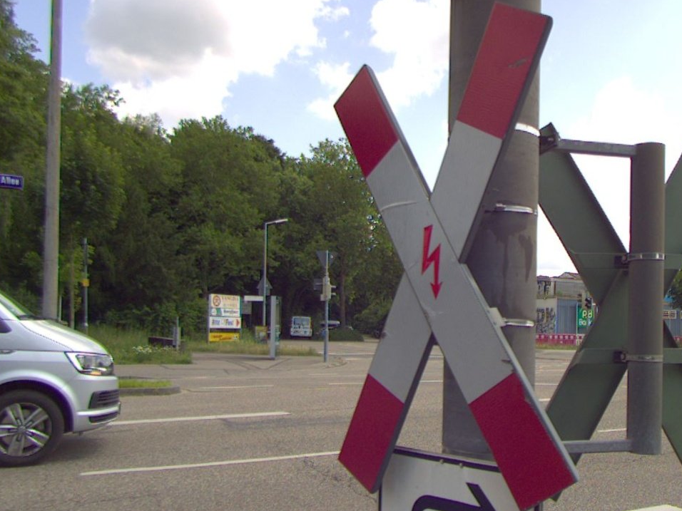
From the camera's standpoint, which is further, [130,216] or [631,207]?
[130,216]

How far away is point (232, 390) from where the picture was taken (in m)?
12.5

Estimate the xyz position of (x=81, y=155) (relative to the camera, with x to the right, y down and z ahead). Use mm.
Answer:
(-7853, -2908, 23162)

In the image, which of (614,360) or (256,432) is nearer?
(614,360)

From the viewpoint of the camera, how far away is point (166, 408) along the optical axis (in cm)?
1009

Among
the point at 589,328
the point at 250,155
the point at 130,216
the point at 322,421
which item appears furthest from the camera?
the point at 250,155

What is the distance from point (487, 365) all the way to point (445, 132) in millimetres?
591

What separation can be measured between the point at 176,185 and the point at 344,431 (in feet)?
171

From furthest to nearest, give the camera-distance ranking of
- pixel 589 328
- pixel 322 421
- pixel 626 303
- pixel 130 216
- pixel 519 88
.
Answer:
pixel 130 216
pixel 322 421
pixel 589 328
pixel 626 303
pixel 519 88

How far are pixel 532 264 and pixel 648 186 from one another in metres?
0.49

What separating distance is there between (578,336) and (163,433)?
6.73 meters

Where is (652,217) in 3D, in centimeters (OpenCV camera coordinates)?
(98, -12, 211)

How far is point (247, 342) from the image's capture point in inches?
1302

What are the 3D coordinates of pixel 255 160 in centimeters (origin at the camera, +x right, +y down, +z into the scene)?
(-705, -763, 6183)

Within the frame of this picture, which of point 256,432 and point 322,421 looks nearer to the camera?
point 256,432

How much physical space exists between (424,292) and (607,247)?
84 cm

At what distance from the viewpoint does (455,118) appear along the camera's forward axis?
181 centimetres

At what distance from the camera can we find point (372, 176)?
6.51 ft

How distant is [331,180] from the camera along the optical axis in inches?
2442

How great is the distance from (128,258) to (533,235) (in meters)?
43.2

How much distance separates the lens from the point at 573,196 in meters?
2.32

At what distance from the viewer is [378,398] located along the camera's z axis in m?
11.2

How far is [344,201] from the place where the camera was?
60.7m
